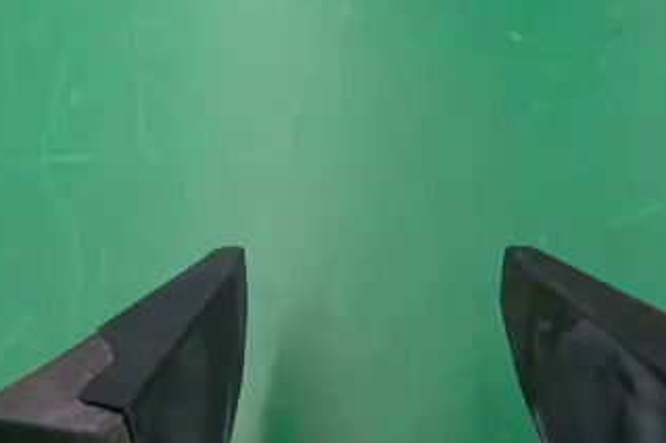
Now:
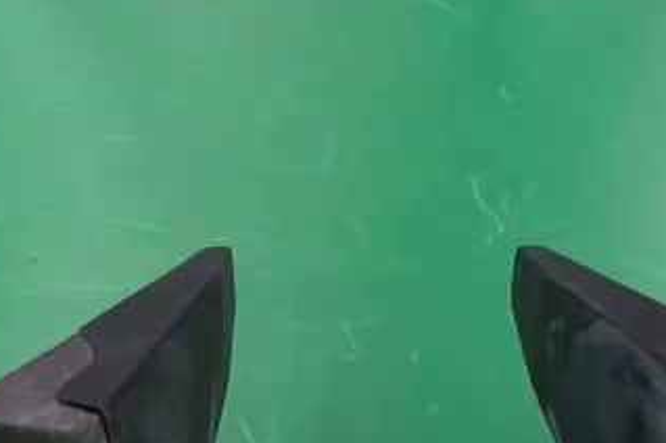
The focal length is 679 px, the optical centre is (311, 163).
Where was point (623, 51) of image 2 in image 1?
out of view
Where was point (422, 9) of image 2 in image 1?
out of view
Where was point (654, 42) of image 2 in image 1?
out of view
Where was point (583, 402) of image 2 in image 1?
on the gripper
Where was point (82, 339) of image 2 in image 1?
on the gripper
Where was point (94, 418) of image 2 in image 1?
on the gripper
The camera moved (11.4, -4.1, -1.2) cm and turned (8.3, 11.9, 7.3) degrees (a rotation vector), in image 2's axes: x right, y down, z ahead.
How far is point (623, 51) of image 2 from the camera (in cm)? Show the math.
Match in image 1: out of view, so can't triangulate
Depth by eye ≈ 25.0 cm
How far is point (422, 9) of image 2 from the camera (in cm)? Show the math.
Match in image 1: out of view, so can't triangulate
Depth by eye ≈ 26.3 cm
